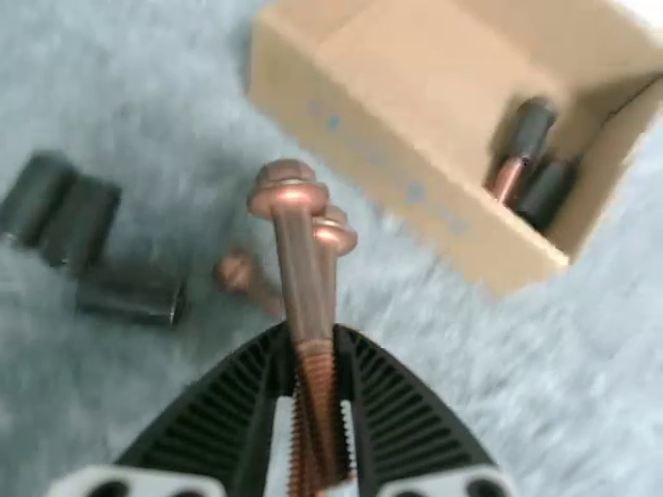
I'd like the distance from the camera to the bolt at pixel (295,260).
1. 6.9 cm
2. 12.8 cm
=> 2.
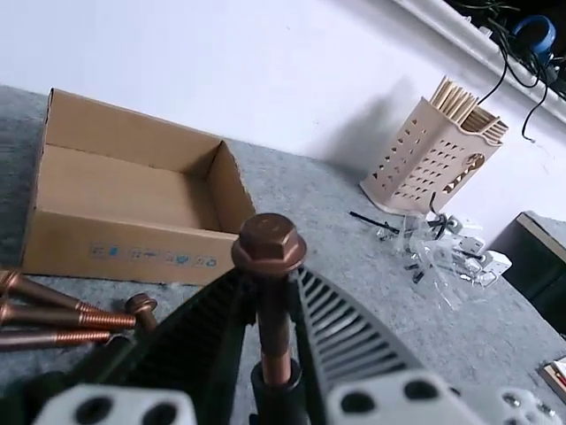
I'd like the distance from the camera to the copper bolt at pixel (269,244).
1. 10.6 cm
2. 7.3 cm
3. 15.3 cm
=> 1.
